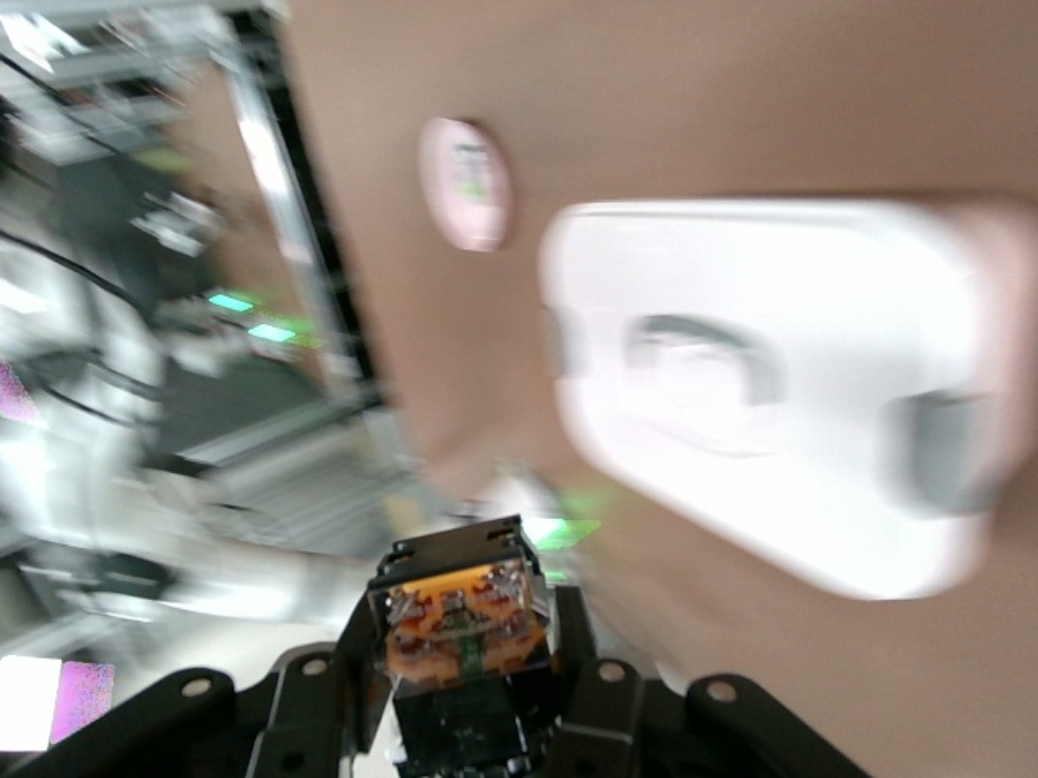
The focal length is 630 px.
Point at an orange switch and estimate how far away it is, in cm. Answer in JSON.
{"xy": [461, 618], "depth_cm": 12.5}
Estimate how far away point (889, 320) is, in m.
0.299
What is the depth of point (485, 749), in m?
0.121
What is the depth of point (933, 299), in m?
0.282
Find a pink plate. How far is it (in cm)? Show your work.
Location: (467, 183)
Opposite edges: (466, 120), (466, 250)
Span in pixels = 250 - 120 = 130 px
Real span: about 19.6 cm
Distance = focal length * real span / span in pixels = 630 * 19.6 / 130 = 95.0 cm
